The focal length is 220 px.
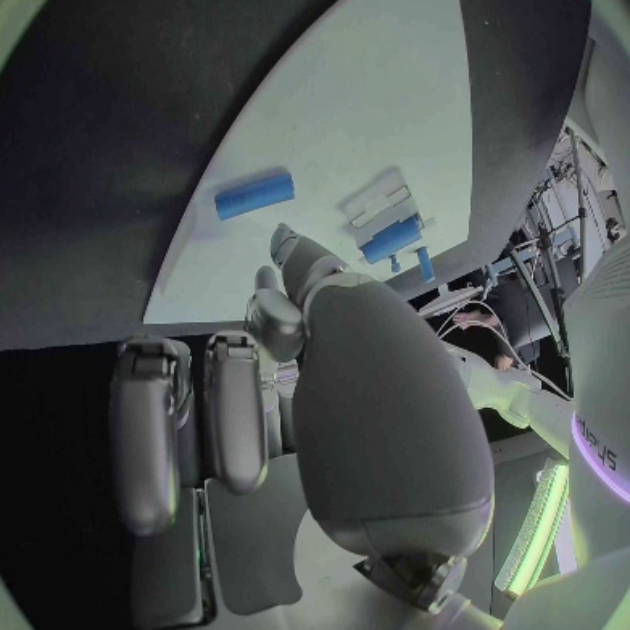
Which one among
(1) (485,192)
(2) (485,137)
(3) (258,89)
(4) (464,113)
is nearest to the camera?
(3) (258,89)

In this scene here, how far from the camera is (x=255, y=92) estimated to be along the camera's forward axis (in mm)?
79

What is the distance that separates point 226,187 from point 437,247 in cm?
32.6

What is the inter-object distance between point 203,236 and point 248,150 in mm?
72

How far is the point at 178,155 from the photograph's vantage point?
92 mm

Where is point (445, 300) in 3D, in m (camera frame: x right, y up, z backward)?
(1.018, 0.097, -1.513)

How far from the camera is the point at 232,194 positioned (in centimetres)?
12.3

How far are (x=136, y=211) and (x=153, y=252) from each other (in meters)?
0.047

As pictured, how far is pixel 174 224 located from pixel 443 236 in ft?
1.099

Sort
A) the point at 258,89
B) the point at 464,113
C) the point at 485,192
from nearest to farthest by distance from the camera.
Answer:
the point at 258,89, the point at 464,113, the point at 485,192

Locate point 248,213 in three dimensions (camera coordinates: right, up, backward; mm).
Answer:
(-48, 60, -148)

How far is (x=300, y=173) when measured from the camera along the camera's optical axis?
0.428ft

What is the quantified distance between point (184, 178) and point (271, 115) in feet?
0.196

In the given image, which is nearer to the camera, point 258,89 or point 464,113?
point 258,89

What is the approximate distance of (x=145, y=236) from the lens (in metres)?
0.128

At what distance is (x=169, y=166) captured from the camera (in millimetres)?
95

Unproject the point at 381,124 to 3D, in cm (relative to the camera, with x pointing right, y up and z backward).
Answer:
(4.0, 9.3, -11.0)

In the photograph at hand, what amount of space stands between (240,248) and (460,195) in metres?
0.237

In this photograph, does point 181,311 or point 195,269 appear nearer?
point 195,269

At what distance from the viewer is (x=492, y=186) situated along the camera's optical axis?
19.4cm

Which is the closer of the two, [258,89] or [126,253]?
[258,89]

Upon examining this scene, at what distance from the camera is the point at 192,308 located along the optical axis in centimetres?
26.0

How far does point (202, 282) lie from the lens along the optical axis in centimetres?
21.3
